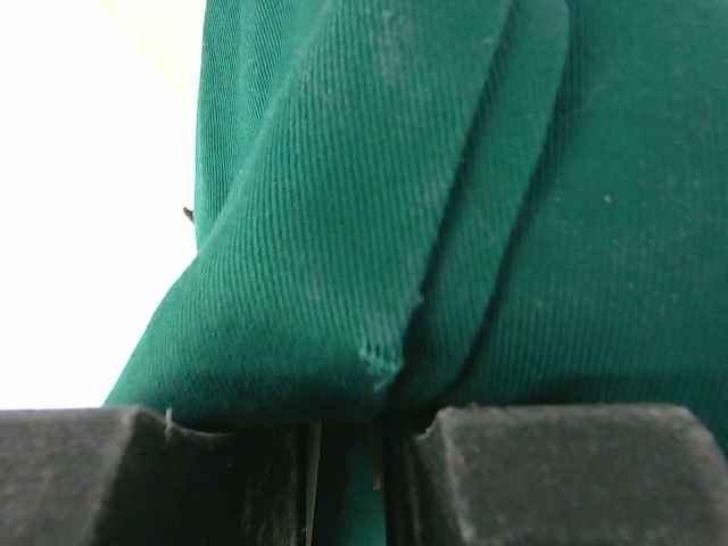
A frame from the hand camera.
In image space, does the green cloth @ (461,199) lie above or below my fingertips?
above

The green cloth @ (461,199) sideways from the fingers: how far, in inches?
right: 0.8

